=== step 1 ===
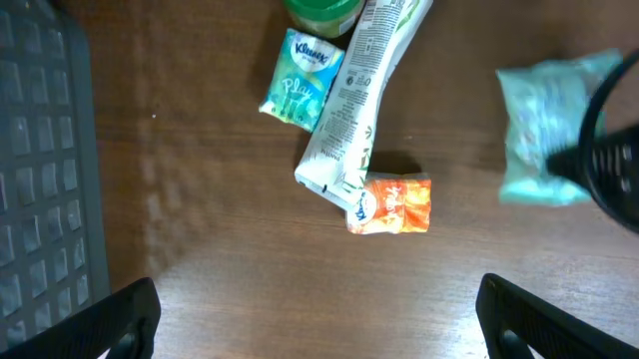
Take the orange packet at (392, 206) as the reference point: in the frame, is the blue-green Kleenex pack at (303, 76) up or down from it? up
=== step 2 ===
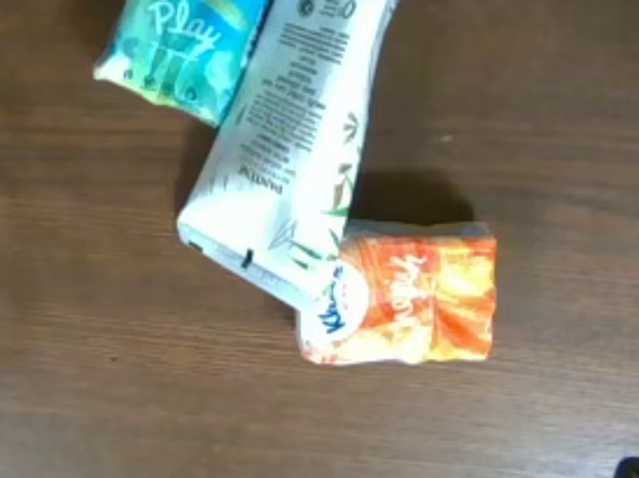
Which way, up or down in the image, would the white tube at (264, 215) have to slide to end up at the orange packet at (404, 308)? down
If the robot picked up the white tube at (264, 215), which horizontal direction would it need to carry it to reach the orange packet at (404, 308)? right
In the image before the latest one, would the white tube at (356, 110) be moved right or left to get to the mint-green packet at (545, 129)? right
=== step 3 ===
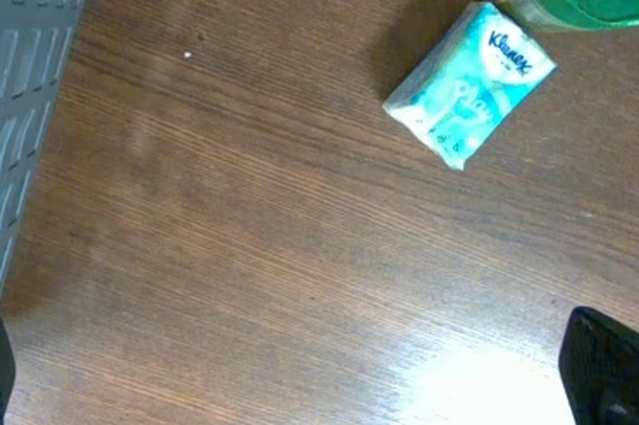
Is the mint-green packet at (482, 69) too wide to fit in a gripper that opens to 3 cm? yes
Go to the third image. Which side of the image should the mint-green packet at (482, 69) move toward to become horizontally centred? left
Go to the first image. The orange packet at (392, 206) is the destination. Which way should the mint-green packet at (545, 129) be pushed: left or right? left
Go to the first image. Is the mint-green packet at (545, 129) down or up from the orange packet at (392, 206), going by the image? up
